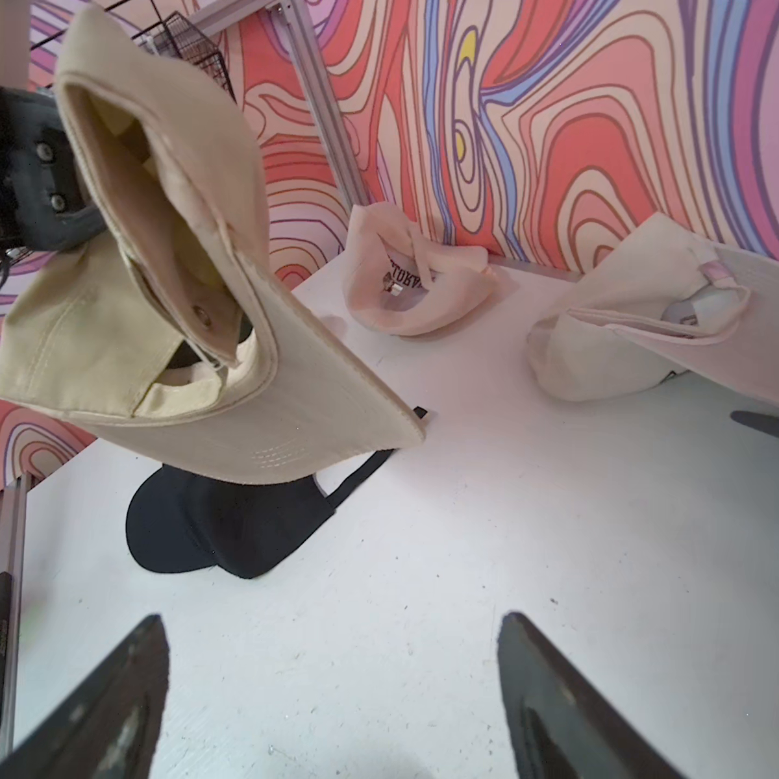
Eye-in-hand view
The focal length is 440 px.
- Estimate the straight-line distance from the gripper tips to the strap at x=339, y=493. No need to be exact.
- 333 mm
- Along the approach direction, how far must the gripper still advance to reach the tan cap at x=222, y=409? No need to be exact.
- 96 mm
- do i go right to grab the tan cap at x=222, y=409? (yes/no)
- no
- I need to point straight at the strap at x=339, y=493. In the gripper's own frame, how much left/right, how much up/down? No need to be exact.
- 2 mm left and 187 mm down
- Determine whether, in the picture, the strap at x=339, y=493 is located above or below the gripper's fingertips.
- above
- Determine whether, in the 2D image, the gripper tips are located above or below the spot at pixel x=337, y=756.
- above
